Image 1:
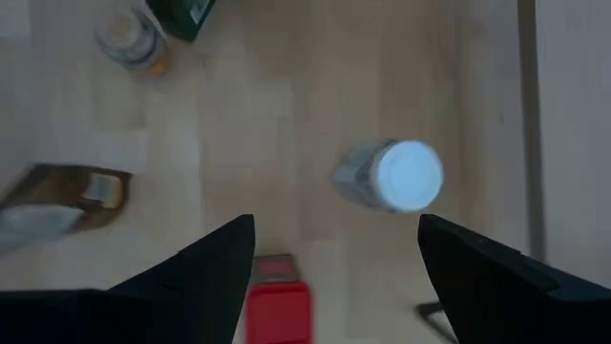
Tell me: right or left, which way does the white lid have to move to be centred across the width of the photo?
left
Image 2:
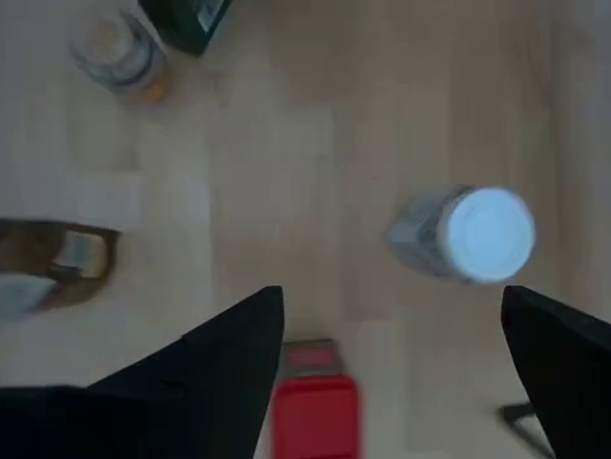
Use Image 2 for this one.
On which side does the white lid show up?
right
